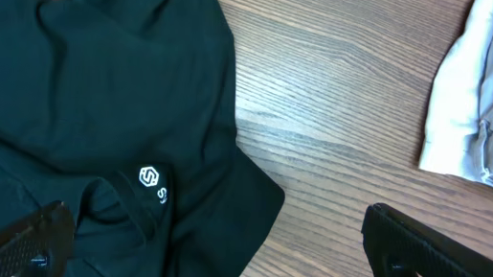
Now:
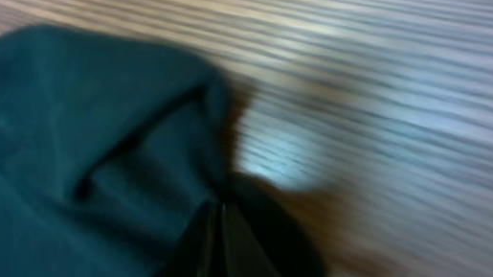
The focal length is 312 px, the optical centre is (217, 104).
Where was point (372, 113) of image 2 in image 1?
[253, 13]
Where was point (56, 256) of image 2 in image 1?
[135, 61]
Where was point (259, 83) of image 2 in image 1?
[220, 2]
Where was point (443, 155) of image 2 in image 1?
[270, 26]
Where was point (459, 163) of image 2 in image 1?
[273, 28]
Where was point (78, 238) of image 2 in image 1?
[147, 53]
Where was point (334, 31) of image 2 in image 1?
out of view
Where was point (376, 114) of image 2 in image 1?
[254, 14]
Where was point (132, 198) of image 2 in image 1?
[171, 38]
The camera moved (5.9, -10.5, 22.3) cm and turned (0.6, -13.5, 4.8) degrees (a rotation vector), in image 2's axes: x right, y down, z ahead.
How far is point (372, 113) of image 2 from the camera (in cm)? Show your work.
Same point in image 1: (253, 13)
Lens distortion: small
With the camera's turn undone = (253, 13) rotated by (-0.6, 13.5, -4.8) degrees = (322, 6)
Disparity in y = 6 - 113 = -107 px
Pixels from centre = 6 - 104 = -98 px
Depth = (focal length * move down - pixels from centre * move ahead) / disparity = (312 * (-10.5) - (-98) * 22.3) / (-107) = (-3276 - (-2185.4)) / (-107) = -1090.6 / (-107) = 10.2 cm
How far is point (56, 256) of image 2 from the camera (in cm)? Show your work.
Same point in image 1: (135, 61)
Lens distortion: small
With the camera's turn undone = (135, 61) rotated by (-0.6, 13.5, -4.8) degrees = (207, 69)
Disparity in y = 69 - 256 = -187 px
Pixels from centre = 69 - 104 = -35 px
Depth = (focal length * move down - pixels from centre * move ahead) / disparity = (312 * (-10.5) - (-35) * 22.3) / (-187) = (-3276 - (-780.5)) / (-187) = -2495.5 / (-187) = 13.3 cm
